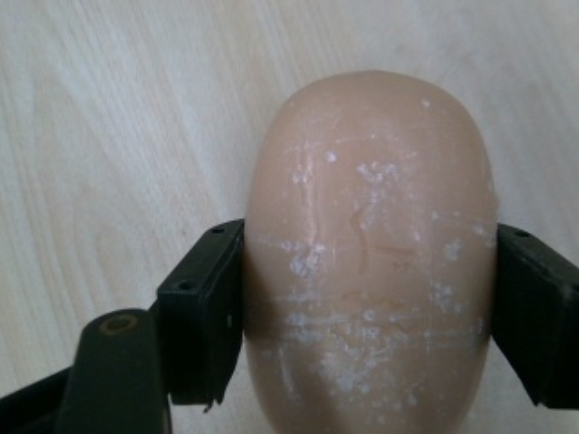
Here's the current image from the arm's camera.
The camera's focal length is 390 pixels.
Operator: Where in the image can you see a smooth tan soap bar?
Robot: [368, 263]
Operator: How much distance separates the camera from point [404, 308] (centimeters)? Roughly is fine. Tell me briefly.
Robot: 7 centimetres from the camera.
